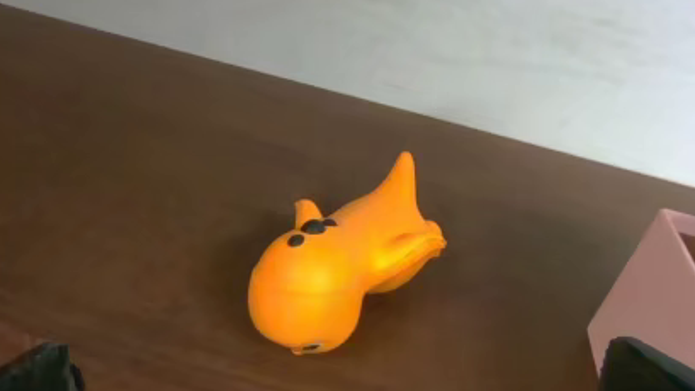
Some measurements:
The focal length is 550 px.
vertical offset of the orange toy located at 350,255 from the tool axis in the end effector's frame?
down by 9.8 cm

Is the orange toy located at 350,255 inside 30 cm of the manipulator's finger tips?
yes

